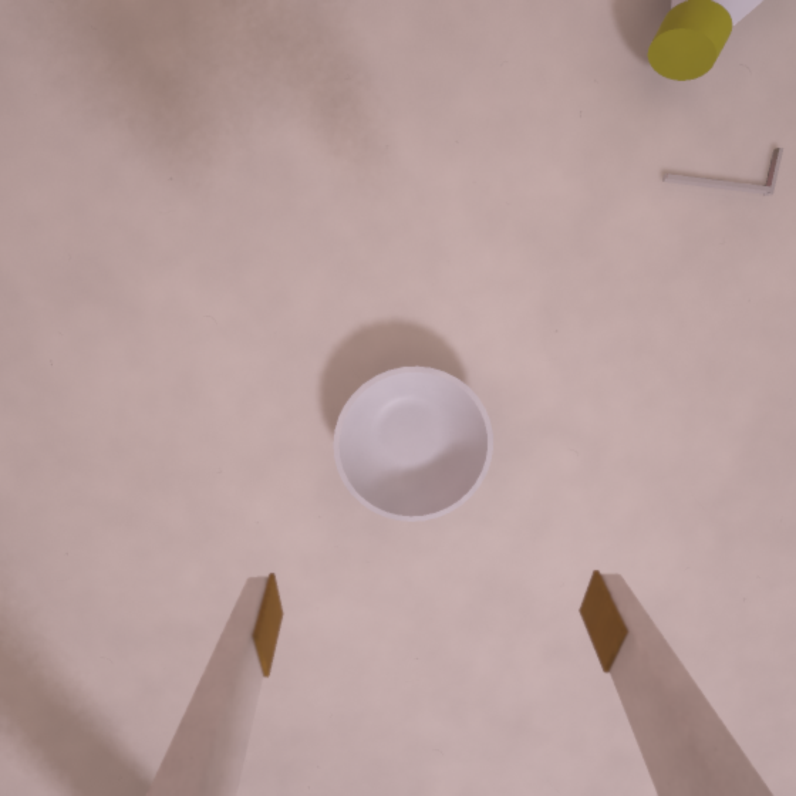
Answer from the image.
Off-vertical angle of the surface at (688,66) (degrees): 0°
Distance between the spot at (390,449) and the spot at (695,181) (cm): 22.2 cm
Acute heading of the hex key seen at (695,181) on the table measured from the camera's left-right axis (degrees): 6°
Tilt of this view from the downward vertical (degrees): 10°
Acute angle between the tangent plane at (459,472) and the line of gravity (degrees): 36°
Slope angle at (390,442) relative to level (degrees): 0°
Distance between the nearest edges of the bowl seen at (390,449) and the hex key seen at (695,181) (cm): 15.6 cm
